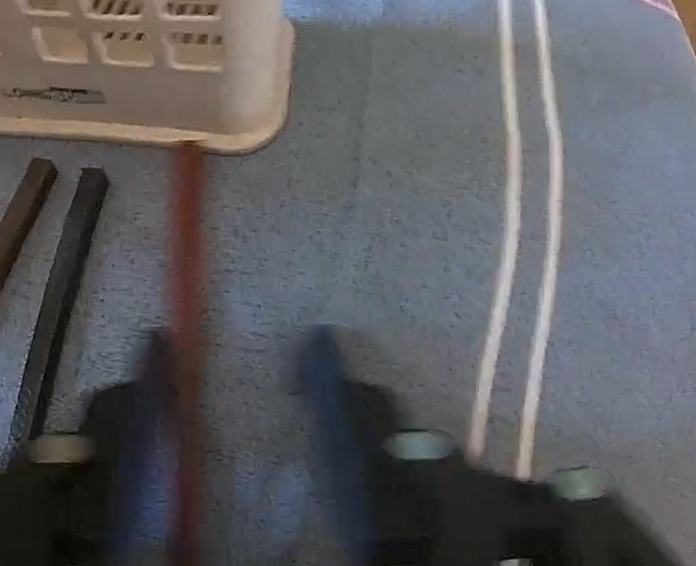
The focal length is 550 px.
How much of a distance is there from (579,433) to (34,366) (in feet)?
0.45

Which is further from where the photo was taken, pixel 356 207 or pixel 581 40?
pixel 581 40

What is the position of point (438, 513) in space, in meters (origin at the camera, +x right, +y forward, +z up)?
(0.014, 0.073, -0.033)

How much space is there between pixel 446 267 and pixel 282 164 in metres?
0.05

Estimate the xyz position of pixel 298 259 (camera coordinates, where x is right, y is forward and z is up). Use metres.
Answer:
(-0.012, 0.140, 0.006)

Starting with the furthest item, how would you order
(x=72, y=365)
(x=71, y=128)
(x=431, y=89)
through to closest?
(x=431, y=89) → (x=71, y=128) → (x=72, y=365)

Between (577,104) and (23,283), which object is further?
(577,104)

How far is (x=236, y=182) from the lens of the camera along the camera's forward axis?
146mm

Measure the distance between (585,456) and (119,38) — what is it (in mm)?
157

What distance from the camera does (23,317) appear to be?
122mm

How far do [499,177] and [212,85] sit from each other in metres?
0.09

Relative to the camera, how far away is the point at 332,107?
0.16 m

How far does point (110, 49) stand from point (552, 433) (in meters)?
0.15

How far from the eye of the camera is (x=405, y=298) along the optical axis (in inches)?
5.48

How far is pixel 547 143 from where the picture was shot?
0.16 metres

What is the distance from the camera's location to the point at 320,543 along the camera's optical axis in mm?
115

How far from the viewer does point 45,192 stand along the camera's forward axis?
13.5 centimetres

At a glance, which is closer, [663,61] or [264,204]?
[264,204]

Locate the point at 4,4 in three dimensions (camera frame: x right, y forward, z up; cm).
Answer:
(-7.8, 9.7, 6.4)

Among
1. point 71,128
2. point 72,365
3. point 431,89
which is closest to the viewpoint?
point 72,365

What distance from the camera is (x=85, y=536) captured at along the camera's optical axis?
6.5 centimetres

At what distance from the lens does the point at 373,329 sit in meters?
0.14
